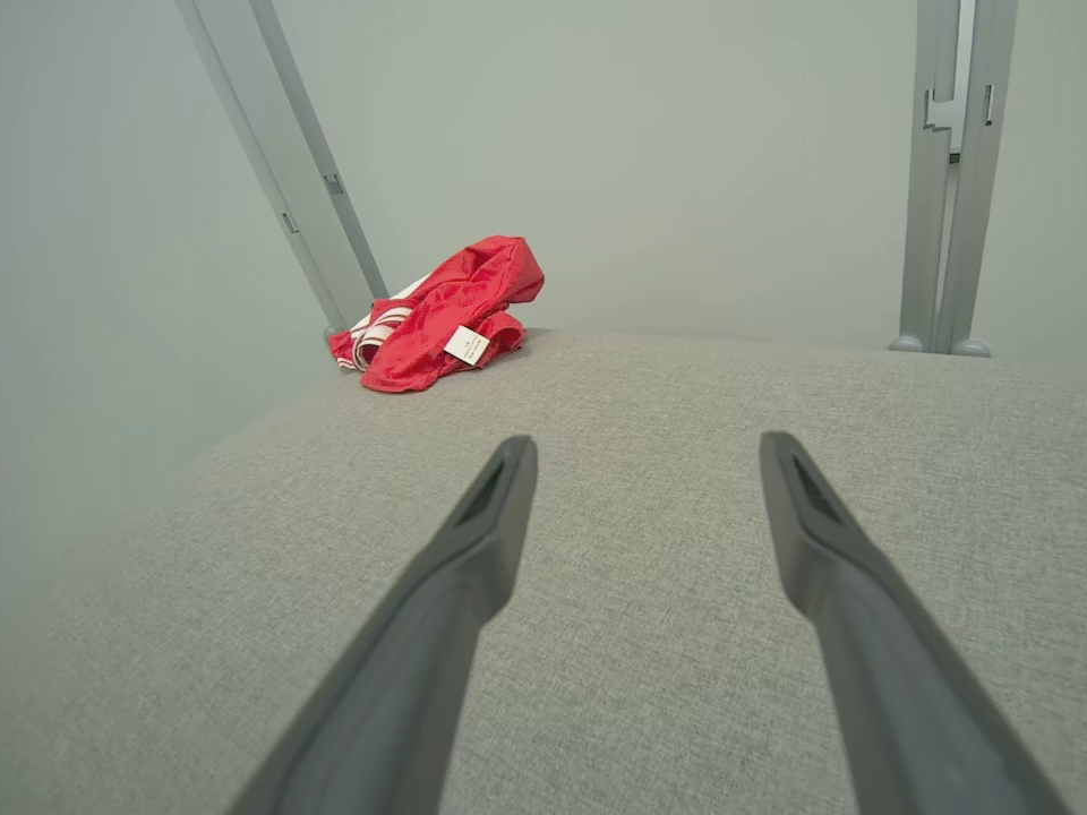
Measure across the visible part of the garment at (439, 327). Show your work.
True size ~ 19.1 cm
Opposite edges: (362, 374), (539, 269)
Size in the image = sqrt((539 - 362)**2 + (374 - 269)**2) = 206 px
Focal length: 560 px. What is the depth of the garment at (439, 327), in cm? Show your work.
Distance = focal length * true size / size in the image = 560 * 19.1 / 206 = 51.9 cm
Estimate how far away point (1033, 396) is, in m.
0.314
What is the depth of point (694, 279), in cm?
76.9
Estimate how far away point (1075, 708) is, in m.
0.169
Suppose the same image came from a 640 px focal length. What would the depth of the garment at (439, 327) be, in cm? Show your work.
Distance = focal length * true size / size in the image = 640 * 19.1 / 206 = 59.3 cm
